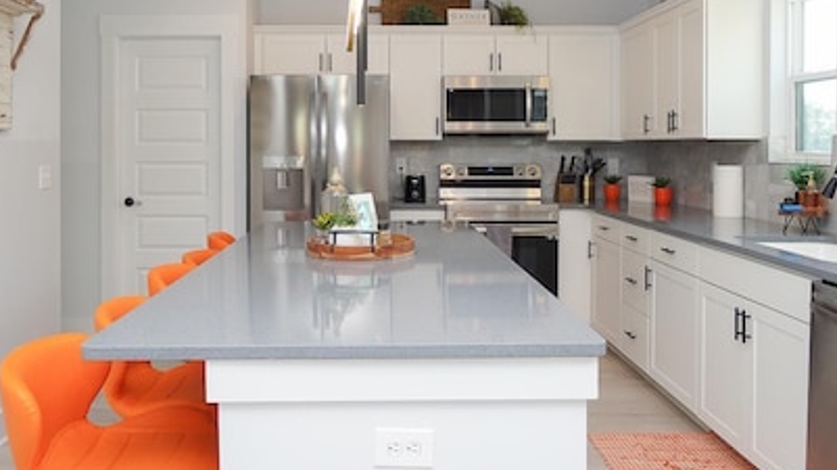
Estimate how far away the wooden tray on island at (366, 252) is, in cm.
265.8
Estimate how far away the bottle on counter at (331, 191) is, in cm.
298.0
